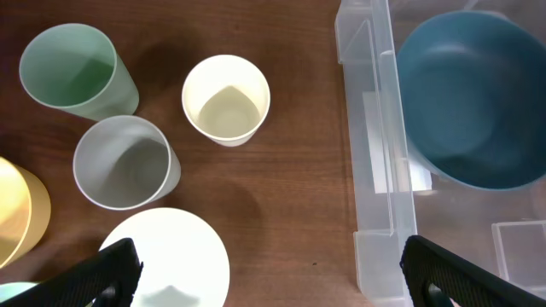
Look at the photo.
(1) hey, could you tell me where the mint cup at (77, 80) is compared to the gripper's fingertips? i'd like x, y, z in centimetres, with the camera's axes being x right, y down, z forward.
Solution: (-20.4, -11.1, 19.1)
